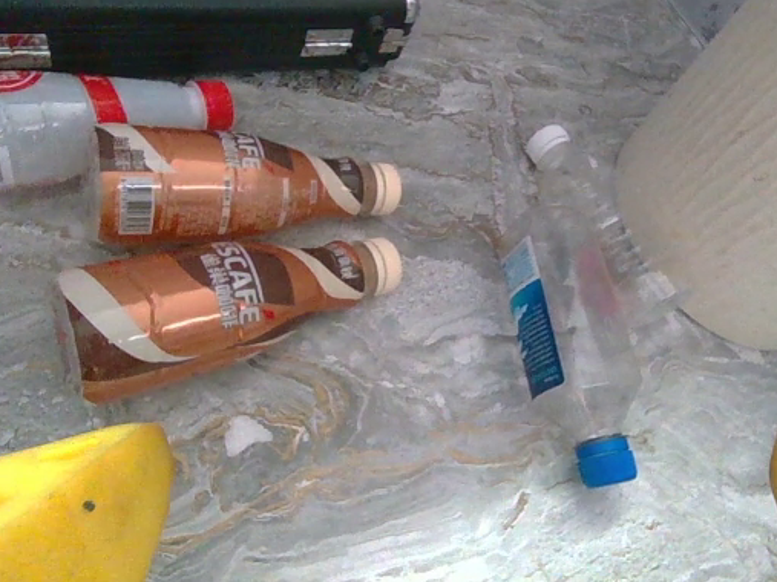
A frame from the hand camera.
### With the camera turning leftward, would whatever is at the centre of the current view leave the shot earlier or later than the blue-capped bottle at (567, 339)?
later

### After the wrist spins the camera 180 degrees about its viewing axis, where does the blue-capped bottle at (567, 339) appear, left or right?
left

